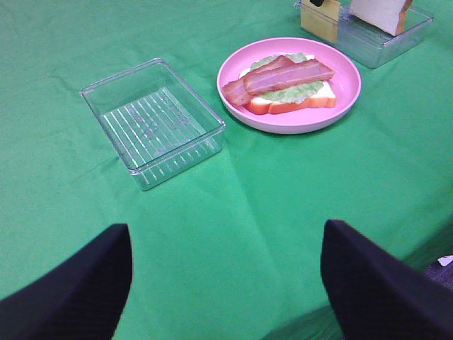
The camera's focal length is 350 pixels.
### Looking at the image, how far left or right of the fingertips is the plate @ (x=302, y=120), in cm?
From here, 11.6 centimetres to the right.

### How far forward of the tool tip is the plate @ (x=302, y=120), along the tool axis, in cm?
38.1 centimetres forward.

